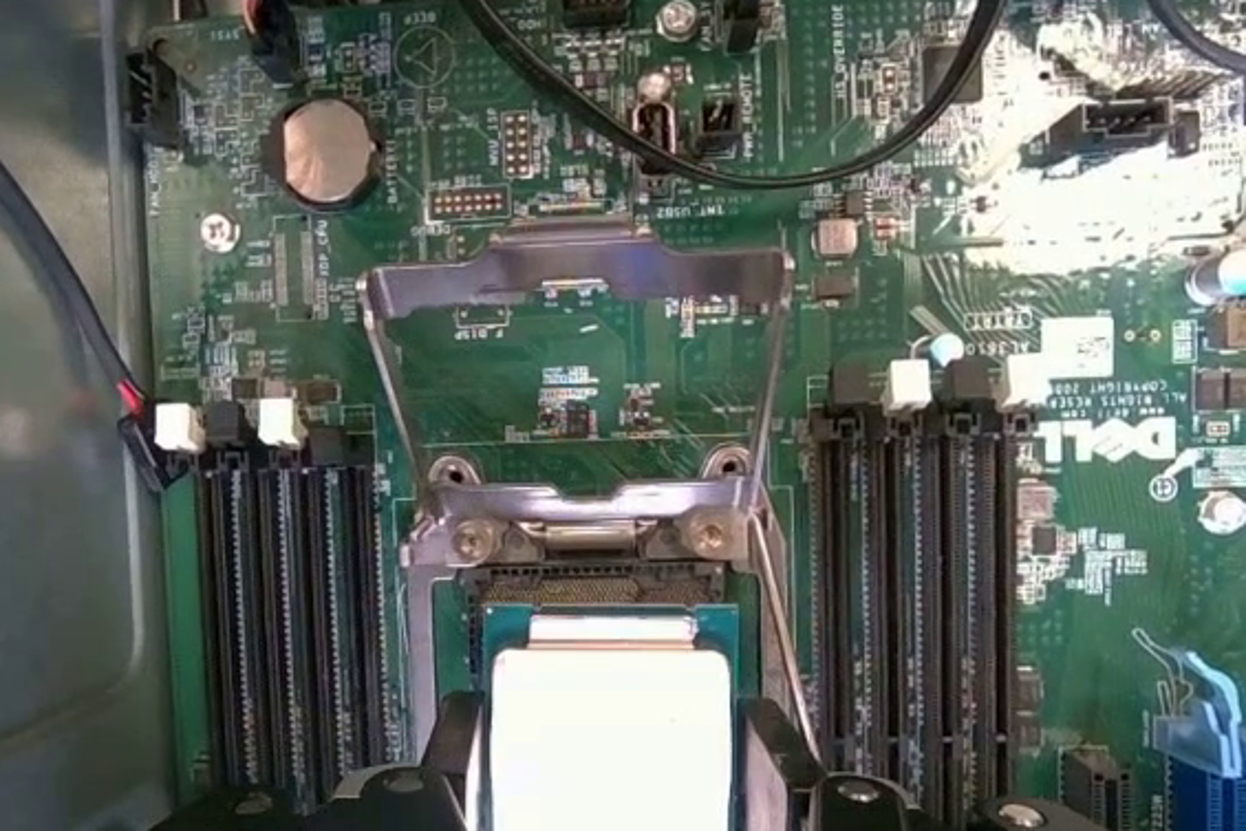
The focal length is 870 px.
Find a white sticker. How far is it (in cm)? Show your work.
Pixel: (1077, 344)
Endpoints: (1042, 347), (1112, 347)
Apparent size = 1112 - 1042 = 70 px
Actual size: about 1.3 cm
Distance = focal length * actual size / apparent size = 870 * 1.3 / 70 = 16.2 cm
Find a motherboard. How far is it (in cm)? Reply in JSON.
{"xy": [989, 329], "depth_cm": 16.9}
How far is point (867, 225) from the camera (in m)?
0.170
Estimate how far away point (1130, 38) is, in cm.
16.4
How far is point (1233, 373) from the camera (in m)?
0.165
